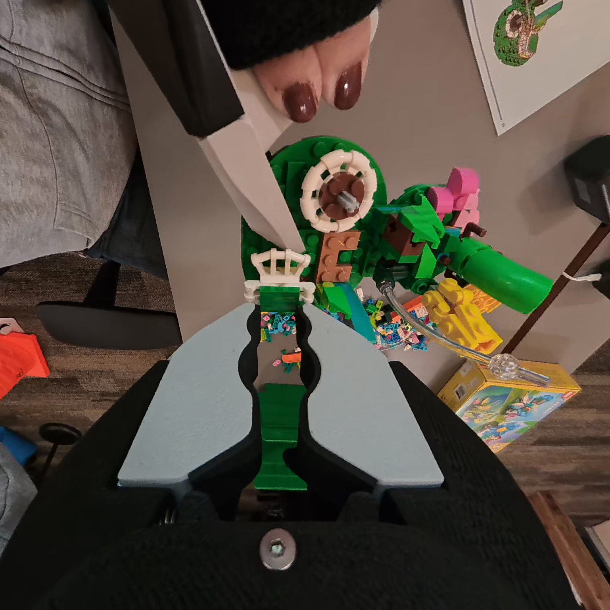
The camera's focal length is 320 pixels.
The surface at (39, 9) is how far from the camera? Answer in a sentence. Answer: Its depth is about 252 millimetres.
Could you figure out which of the surface at (377, 125) and the surface at (163, 65) is farther away? Answer in a sentence. Answer: It would be the surface at (377, 125).
Depth to the surface at (567, 16), please. Answer in a sentence. Answer: It's about 323 millimetres away.
Say which is more distant from the camera: the surface at (249, 449) or the surface at (10, 440). Answer in a sentence. Answer: The surface at (10, 440) is the farther one.
Next, the distance between the surface at (39, 9) and the surface at (249, 449). Tell me briefly. Answer: Approximately 376 millimetres.
